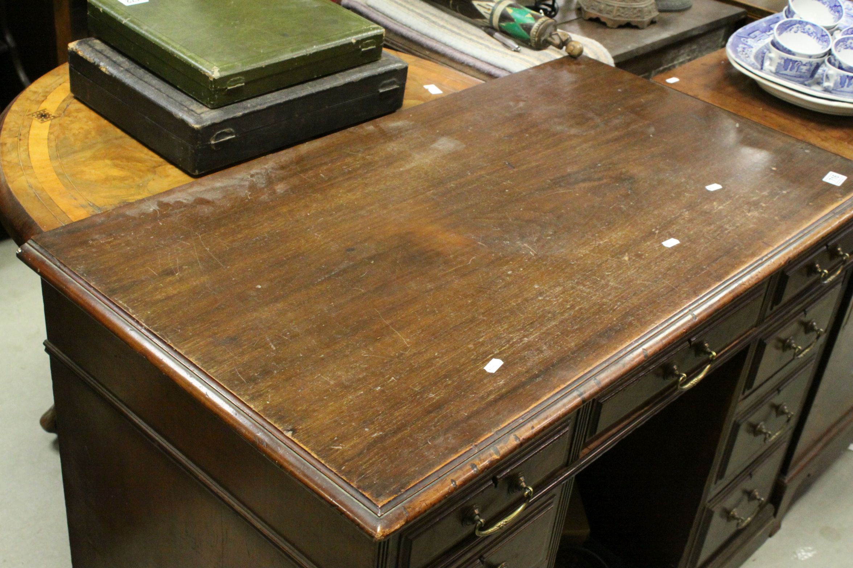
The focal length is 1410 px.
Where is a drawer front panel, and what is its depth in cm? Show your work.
Location: (682, 363)
Edges: (595, 429), (764, 289)
Apparent size = sqrt((764 - 595)**2 + (429 - 289)**2) = 219 px
True size ~ 28.0 cm
Distance = focal length * true size / apparent size = 1410 * 28.0 / 219 = 180.3 cm
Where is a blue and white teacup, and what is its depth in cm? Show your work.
Location: (802, 38)
Edges: (773, 32), (832, 45)
Apparent size = sqrt((832 - 773)**2 + (45 - 32)**2) = 60 px
True size ~ 10.1 cm
Distance = focal length * true size / apparent size = 1410 * 10.1 / 60 = 237.3 cm
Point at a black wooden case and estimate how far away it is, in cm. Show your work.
Location: (227, 122)
Edges: (71, 90), (398, 107)
Apparent size = sqrt((398 - 71)**2 + (107 - 90)**2) = 327 px
True size ~ 44.8 cm
Distance = focal length * true size / apparent size = 1410 * 44.8 / 327 = 193.2 cm
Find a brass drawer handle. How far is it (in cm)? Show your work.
Location: (507, 518)
Edges: (474, 533), (532, 489)
Apparent size = sqrt((532 - 474)**2 + (533 - 489)**2) = 73 px
True size ~ 8.2 cm
Distance = focal length * true size / apparent size = 1410 * 8.2 / 73 = 158.4 cm
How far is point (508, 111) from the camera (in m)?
2.081
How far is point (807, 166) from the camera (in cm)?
201.4
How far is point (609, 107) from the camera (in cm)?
213.4
